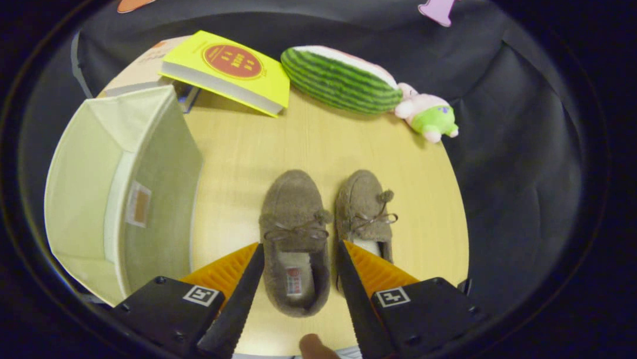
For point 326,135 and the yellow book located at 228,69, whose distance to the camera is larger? The more distant is point 326,135.
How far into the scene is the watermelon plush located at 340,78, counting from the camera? I'd estimate 0.325 metres.
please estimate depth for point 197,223 0.238 metres from the camera.
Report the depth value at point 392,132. 0.456 metres or so.
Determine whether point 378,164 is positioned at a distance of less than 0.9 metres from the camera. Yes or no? Yes.
